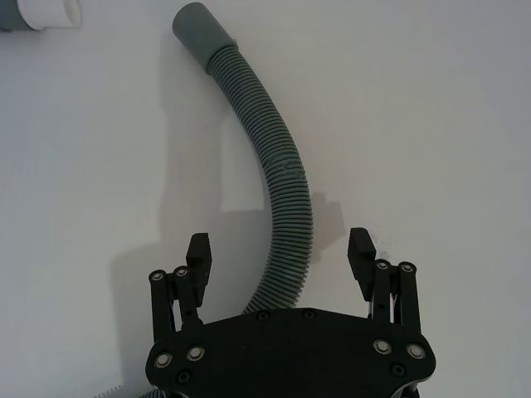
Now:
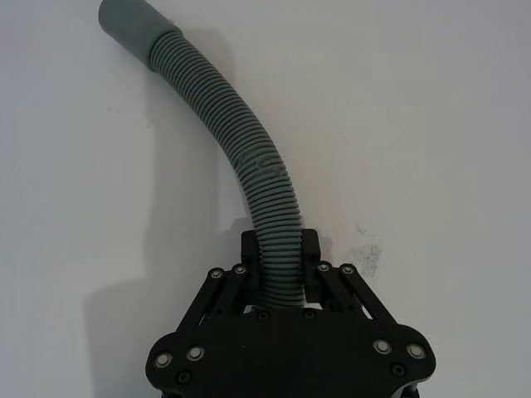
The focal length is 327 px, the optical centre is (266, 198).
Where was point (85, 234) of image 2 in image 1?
[147, 210]
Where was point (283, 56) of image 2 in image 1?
[330, 85]
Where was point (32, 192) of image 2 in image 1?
[108, 169]
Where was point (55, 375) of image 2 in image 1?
[107, 323]
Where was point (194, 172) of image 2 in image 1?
[244, 171]
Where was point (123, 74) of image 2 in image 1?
[195, 81]
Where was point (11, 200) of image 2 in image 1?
[89, 173]
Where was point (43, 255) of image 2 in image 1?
[110, 223]
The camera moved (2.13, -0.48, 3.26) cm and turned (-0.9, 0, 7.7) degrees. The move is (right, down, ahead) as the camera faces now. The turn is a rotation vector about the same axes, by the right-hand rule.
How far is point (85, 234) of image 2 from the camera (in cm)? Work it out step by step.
Same point in image 1: (147, 210)
Lens distortion: small
Without the rotation = (147, 210) rotated by (0.9, 0, -7.7) degrees = (149, 221)
Shift in x = 149 − 85 = 64 px
Pixels from centre = 149 − 266 = -117 px
Depth = (focal length × move right − pixels from centre × move ahead) / shift = (327 × 2.13 − (-117) × 3.26) / 64 = (696.51 − (-381.42)) / 64 = 1077.93 / 64 = 16.8 cm
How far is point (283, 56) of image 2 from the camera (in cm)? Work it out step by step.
Same point in image 1: (330, 85)
Lens distortion: small
Without the rotation = (330, 85) rotated by (0.9, 0, -7.7) degrees = (314, 72)
Shift in x = 314 − 283 = 31 px
Pixels from centre = 314 − 266 = 48 px
Depth = (focal length × move right − pixels from centre × move ahead) / shift = (327 × 2.13 − 48 × 3.26) / 31 = (696.51 − 156.48) / 31 = 540.03 / 31 = 17.4 cm
